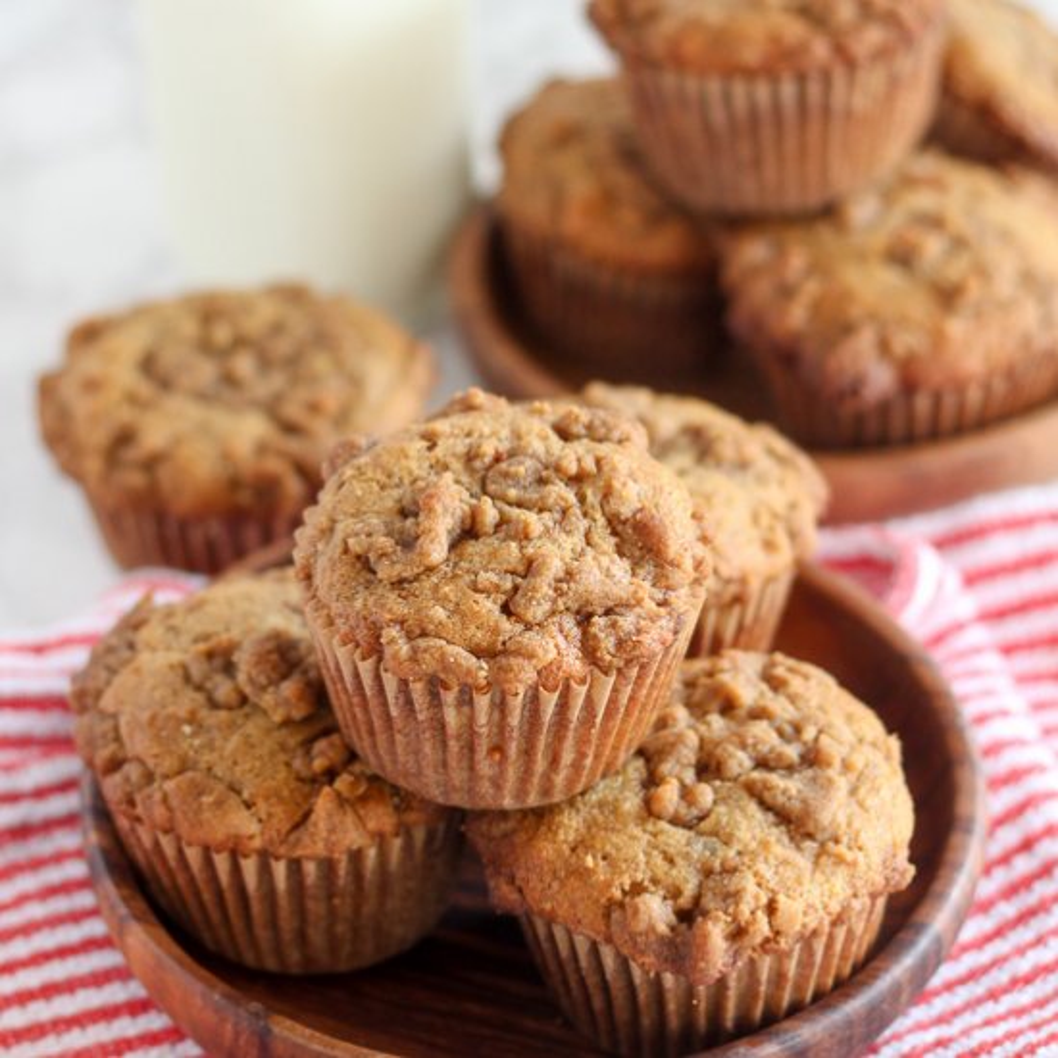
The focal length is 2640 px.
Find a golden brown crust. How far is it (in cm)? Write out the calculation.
Position in the image: (718, 824)
Edge pixels: (499, 905), (899, 755)
Apparent size = sqrt((899 - 499)^2 + (905 - 755)^2) = 427 px
Real size: about 7.6 cm
Distance = focal length * real size / apparent size = 2640 * 7.6 / 427 = 47.0 cm
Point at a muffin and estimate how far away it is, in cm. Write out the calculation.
Position in the image: (503, 599)
Edge pixels: (410, 787), (591, 410)
Apparent size = sqrt((591 - 410)^2 + (787 - 410)^2) = 418 px
Real size: about 7.3 cm
Distance = focal length * real size / apparent size = 2640 * 7.3 / 418 = 46.1 cm
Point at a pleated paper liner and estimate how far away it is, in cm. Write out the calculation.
Position in the image: (493, 728)
Edge pixels: (339, 720), (647, 728)
Apparent size = sqrt((647 - 339)^2 + (728 - 720)^2) = 308 px
Real size: about 5.4 cm
Distance = focal length * real size / apparent size = 2640 * 5.4 / 308 = 46.3 cm
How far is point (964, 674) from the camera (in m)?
0.58
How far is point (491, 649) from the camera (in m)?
0.45
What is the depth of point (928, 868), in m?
0.50
